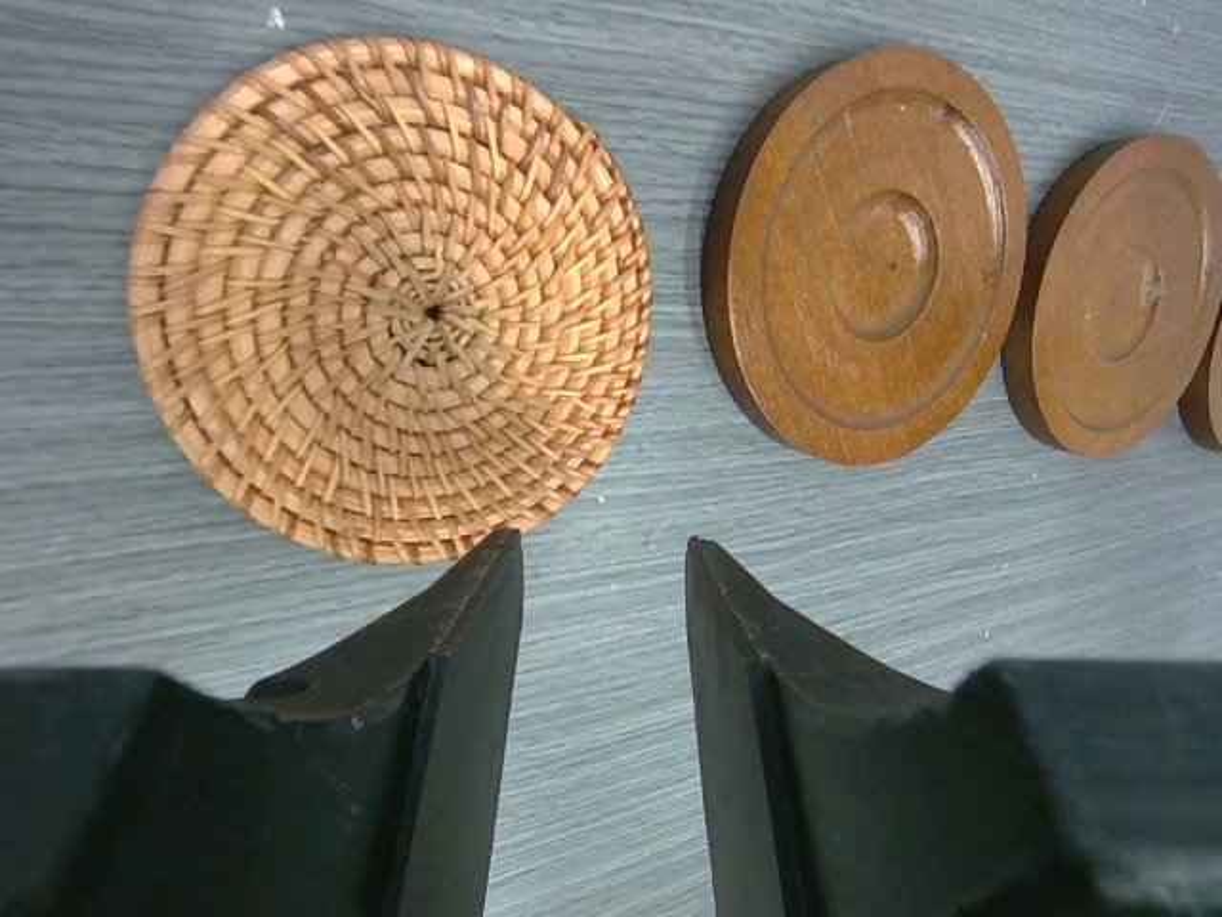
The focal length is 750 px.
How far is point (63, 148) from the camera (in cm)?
12.4
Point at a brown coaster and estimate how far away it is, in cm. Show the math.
Pixel: (388, 277)
Opposite edges: (134, 236), (641, 363)
Size in pixels = √((641 - 134)² + (363 - 236)²) = 523 px
Actual size ≈ 10.4 cm
Depth = focal length × actual size / size in pixels = 750 × 10.4 / 523 = 14.9 cm
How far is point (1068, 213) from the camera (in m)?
0.228
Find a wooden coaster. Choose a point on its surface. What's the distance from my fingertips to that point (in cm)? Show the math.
Where the fingertips would meet: at (599, 547), depth ≈ 14.9 cm
Wooden coaster: at (863, 237), depth ≈ 20.1 cm
Forward = object depth - fingertip depth = 20.1 - 14.9 = 5.2 cm
Right of the fingertips ≈ 7.0 cm
Down from the fingertips ≈ -7.7 cm
Distance = √(forward² + right² + down²) = √(5.2² + 7.0² + (-7.7)²) = 11.6 cm
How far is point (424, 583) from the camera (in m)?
0.175
